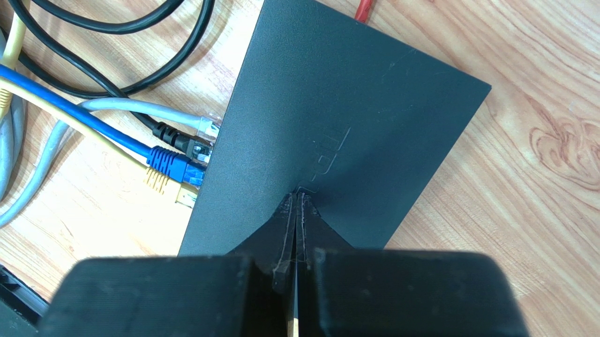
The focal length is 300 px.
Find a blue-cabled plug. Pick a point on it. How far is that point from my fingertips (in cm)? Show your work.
Where the fingertips would meet: pixel (294, 202), depth ~ 14.9 cm
Blue-cabled plug: pixel (165, 160), depth ~ 16.4 cm
Forward = object depth - fingertip depth = 16.4 - 14.9 = 1.5 cm
Right of the fingertips ~ -7.0 cm
Down from the fingertips ~ -2.1 cm
Distance = sqrt(forward**2 + right**2 + down**2) = sqrt(1.5**2 + (-7.0)**2 + (-2.1)**2) = 7.5 cm
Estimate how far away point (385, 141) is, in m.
0.136
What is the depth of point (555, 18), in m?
0.132
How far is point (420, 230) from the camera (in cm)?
17.6
